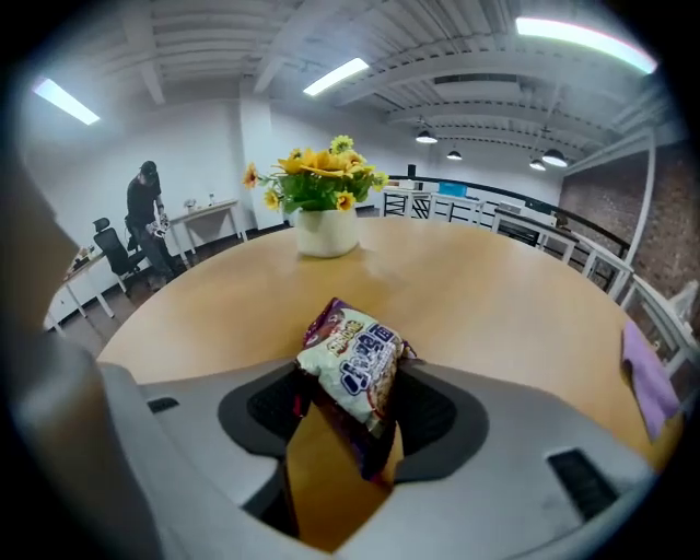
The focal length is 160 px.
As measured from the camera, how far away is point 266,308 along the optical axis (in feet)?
0.590

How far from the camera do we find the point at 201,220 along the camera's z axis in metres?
2.204

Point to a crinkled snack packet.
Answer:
[356,368]

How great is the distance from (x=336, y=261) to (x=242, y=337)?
0.178m

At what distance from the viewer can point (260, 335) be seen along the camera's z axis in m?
0.149

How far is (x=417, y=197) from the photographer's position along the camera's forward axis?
82.19 inches

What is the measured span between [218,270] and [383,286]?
0.292m

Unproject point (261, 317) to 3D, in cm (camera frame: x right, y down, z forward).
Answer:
(-9.8, 4.4, 16.8)

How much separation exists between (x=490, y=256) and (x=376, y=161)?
16.655 feet

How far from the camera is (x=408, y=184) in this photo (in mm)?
2062

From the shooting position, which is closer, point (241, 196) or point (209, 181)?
point (209, 181)

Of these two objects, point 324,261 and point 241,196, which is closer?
point 324,261

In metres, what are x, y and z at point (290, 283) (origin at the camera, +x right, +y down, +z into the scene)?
(-0.084, 0.008, 0.223)

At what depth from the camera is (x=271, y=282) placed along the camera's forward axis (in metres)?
0.224

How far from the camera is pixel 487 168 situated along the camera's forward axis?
3.654m

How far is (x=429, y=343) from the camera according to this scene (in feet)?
0.451

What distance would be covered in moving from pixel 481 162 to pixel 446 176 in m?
1.328

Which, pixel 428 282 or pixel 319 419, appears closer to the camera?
pixel 319 419
